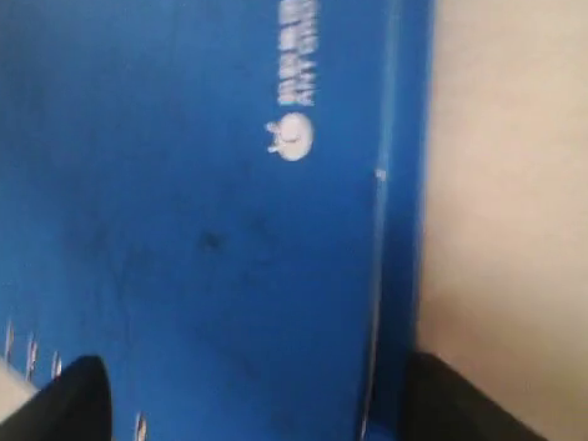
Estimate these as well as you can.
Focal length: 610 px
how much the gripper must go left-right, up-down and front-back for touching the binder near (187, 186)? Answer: Left 1.6cm, up 3.1cm and forward 4.2cm.
